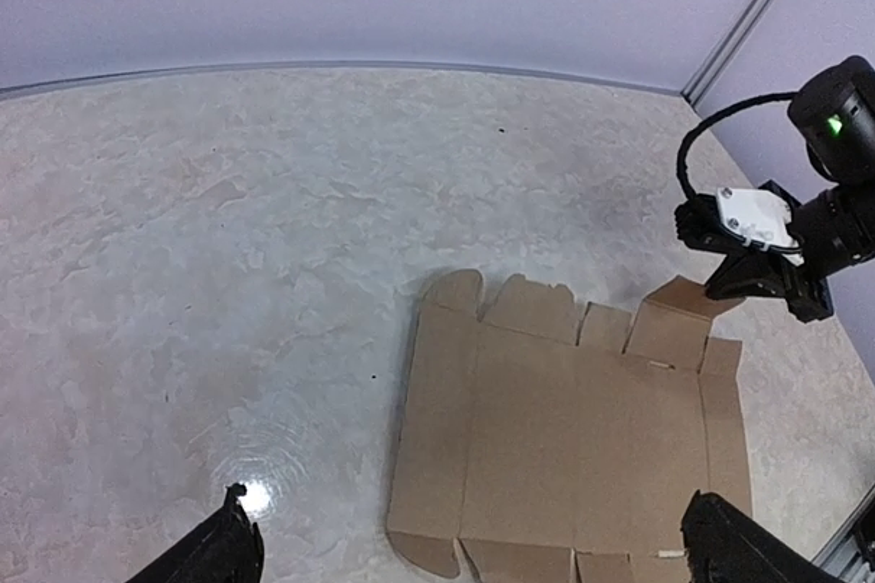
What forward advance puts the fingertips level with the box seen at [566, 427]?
The forward offset of the box seen at [566, 427] from the gripper's fingertips along the gripper's axis is 237 mm.
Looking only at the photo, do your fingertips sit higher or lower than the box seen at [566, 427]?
In the photo, the fingertips appear lower than the box seen at [566, 427].
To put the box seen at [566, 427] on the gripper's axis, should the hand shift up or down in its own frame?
In the end effector's frame, pointing straight at the box seen at [566, 427] requires the gripper to move down.
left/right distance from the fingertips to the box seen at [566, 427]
The off-center distance of the box seen at [566, 427] from the gripper centerline is 82 mm to the right.
